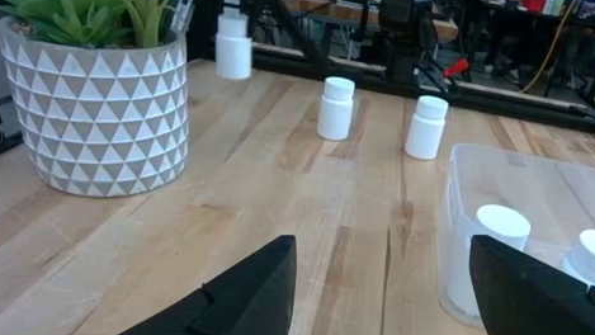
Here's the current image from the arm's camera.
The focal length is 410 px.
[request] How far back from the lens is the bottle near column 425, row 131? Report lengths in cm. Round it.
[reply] 50 centimetres
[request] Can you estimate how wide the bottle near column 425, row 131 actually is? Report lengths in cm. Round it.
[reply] 4 centimetres
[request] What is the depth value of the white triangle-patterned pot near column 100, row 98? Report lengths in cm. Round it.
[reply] 30 centimetres
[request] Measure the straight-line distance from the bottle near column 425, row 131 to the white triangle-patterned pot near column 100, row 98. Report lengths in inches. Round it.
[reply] 13 inches
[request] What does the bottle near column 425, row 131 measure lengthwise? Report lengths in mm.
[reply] 76 millimetres
